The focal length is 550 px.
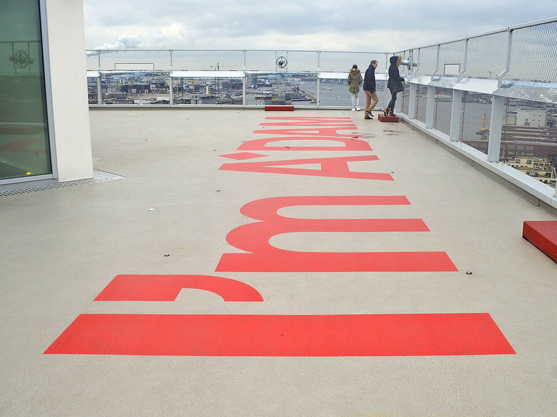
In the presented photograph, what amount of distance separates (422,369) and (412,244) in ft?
6.87

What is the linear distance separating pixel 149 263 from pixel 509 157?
17.1ft

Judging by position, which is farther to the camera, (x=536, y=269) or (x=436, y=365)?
(x=536, y=269)

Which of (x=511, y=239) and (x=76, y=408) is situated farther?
(x=511, y=239)

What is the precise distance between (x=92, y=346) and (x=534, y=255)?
340 centimetres

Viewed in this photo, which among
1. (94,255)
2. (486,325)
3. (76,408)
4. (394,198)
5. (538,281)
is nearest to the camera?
(76,408)

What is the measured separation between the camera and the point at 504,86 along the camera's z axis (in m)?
7.05

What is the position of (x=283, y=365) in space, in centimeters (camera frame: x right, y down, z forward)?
(3, 80, 280)

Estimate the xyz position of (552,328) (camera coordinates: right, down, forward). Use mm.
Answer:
(1605, 708, 3117)

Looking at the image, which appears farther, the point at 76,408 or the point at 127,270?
the point at 127,270

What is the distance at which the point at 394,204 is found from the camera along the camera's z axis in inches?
242

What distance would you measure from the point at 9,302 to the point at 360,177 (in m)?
5.05

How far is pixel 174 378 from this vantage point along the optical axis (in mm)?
2701

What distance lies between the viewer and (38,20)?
688 cm

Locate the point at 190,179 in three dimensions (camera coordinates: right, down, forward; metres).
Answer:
(-1.18, -0.40, 7.52)

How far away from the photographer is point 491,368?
2.71 meters

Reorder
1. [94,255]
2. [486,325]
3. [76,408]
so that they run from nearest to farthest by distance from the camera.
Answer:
[76,408] < [486,325] < [94,255]

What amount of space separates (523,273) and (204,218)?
3038mm

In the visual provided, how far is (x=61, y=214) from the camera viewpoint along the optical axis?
19.1 feet

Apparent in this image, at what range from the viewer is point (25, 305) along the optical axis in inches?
142

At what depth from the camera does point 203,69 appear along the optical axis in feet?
65.8

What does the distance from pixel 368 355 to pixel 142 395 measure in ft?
3.73

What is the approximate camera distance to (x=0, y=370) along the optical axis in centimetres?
283
